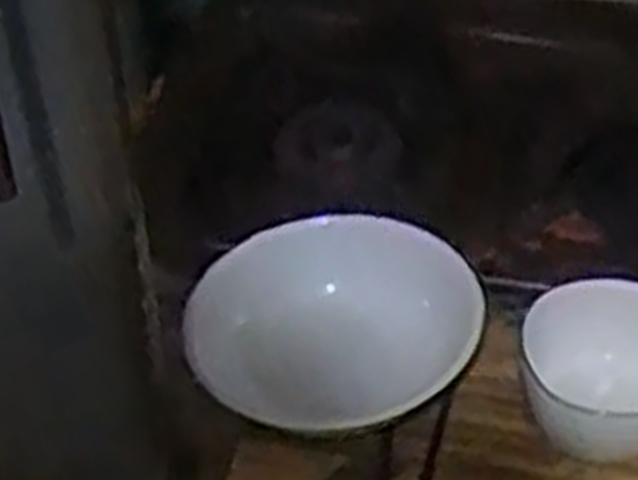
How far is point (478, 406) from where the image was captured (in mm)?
764

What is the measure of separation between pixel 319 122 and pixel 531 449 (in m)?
0.30

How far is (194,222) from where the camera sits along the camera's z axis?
3.222 ft

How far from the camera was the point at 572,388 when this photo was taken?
781 millimetres

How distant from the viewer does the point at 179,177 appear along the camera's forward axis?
37.46 inches

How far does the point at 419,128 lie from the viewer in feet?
3.08

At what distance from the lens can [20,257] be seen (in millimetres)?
666

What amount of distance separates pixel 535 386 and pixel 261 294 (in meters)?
0.17

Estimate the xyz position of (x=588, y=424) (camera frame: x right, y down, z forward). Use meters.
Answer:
(0.153, 0.104, 0.758)

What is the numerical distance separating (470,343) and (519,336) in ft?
0.14

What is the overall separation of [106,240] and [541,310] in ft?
0.88

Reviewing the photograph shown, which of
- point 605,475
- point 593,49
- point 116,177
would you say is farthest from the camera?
point 593,49

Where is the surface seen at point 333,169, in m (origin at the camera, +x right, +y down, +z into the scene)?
(0.010, -0.048, 0.916)

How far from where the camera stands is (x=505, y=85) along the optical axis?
95.9 centimetres

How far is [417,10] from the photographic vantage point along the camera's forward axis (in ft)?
3.16

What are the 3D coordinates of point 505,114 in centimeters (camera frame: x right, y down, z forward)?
(13.1, -8.7, 94.9)

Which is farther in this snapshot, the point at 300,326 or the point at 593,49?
the point at 593,49

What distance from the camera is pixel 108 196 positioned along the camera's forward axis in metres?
0.60

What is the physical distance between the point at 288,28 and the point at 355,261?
252 mm

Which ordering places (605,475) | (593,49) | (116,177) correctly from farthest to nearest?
(593,49), (605,475), (116,177)

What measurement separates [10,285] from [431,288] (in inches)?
9.59

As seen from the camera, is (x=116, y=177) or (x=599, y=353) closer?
(x=116, y=177)

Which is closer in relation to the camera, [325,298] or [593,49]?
[325,298]
